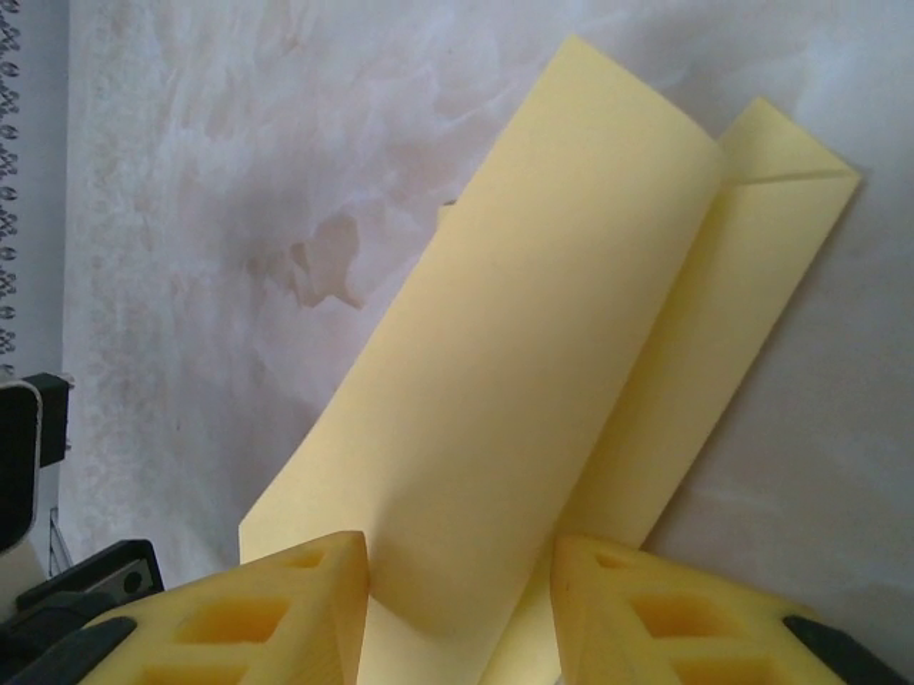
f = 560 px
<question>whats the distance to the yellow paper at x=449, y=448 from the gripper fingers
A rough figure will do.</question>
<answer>0.02 m</answer>
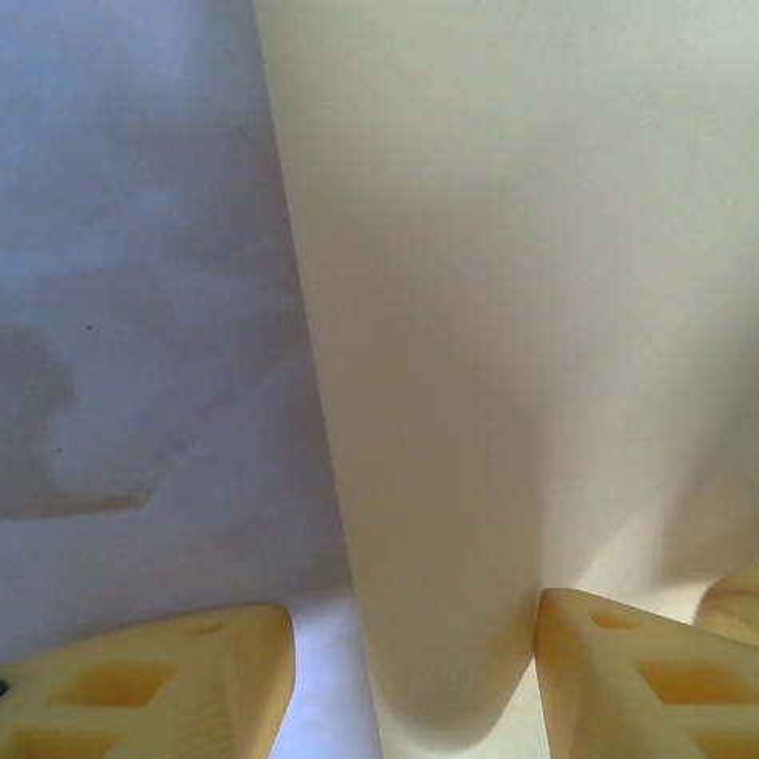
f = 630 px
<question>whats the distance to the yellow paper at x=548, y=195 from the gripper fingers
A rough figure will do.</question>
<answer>0.06 m</answer>
